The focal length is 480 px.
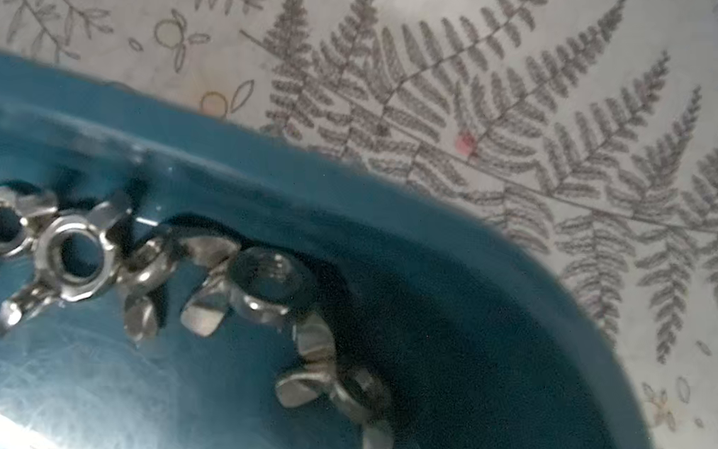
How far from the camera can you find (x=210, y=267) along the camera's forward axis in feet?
0.359

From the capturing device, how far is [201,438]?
0.115m

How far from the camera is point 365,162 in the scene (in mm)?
126

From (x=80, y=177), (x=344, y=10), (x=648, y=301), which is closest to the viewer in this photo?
(x=80, y=177)

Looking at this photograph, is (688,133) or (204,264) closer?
(204,264)

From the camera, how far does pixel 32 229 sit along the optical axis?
0.099 m

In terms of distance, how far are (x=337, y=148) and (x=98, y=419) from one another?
0.088 meters

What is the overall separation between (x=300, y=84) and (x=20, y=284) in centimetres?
8.3

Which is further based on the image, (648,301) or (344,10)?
(648,301)

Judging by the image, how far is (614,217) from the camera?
14.2cm

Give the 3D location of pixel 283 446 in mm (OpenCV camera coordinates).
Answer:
(-20, 54, 120)

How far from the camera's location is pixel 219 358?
0.380 ft

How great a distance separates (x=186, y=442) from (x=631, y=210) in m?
0.131

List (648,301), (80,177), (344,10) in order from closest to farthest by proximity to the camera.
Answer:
(80,177), (344,10), (648,301)

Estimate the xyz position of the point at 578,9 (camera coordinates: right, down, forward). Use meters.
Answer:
(0.054, -0.051, 0.137)

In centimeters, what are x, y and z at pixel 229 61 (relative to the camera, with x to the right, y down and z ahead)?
(-3.3, -3.8, 11.8)

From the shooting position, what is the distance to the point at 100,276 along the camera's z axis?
103 mm

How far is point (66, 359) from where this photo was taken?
10.7 centimetres

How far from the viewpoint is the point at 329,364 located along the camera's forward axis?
116mm

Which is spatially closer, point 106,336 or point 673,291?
point 106,336

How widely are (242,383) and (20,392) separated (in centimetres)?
5.5

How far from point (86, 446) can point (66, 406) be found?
1.1cm

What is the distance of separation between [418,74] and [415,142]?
16mm
